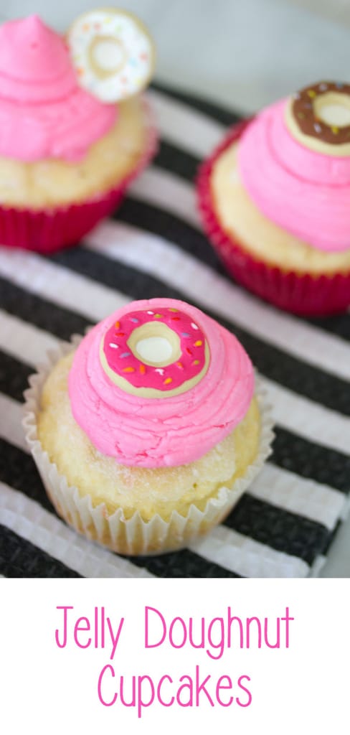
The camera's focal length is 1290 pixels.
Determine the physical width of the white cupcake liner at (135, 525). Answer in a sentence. The width across the white cupcake liner at (135, 525) works out to 6.5 cm.
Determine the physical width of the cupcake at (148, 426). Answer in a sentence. The width across the cupcake at (148, 426) works out to 7.1 cm.
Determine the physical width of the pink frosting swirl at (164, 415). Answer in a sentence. The width across the pink frosting swirl at (164, 415) works out to 5.0 cm.
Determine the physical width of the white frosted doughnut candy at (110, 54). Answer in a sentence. The width across the white frosted doughnut candy at (110, 54) works out to 3.2 cm.
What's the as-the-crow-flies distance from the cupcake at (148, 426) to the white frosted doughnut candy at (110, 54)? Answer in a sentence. The distance separating the cupcake at (148, 426) and the white frosted doughnut candy at (110, 54) is roughly 15.4 cm.
